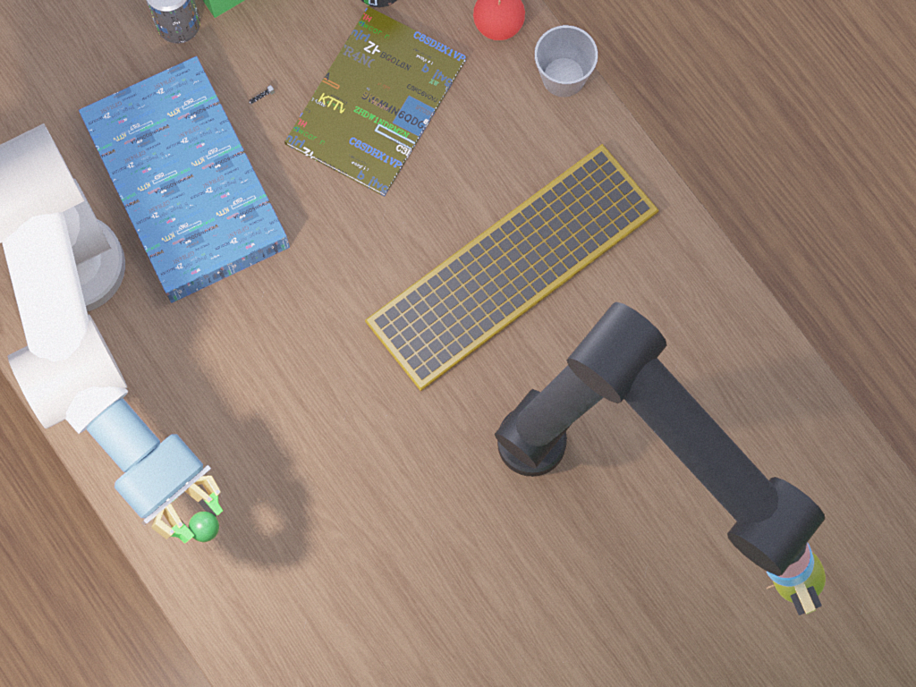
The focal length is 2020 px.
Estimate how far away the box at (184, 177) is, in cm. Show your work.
Actual size ≈ 31.6 cm
Edge pixels: (139, 83), (231, 275)
Apparent size = √((231 - 139)² + (275 - 83)²) = 213 px
Distance = focal length × actual size / apparent size = 2020 × 31.6 / 213 = 299.7 cm
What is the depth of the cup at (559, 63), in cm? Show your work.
Actual size ≈ 9.9 cm
Edge pixels: (545, 87), (581, 29)
Apparent size = √((581 - 545)² + (87 - 29)²) = 68 px
Distance = focal length × actual size / apparent size = 2020 × 9.9 / 68 = 294.1 cm
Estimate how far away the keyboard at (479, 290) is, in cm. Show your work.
Actual size ≈ 43.2 cm
Edge pixels: (393, 355), (630, 177)
Apparent size = √((630 - 393)² + (355 - 177)²) = 296 px
Distance = focal length × actual size / apparent size = 2020 × 43.2 / 296 = 294.8 cm
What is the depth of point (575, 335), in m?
2.877
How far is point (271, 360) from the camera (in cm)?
287.1
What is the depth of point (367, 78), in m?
2.971
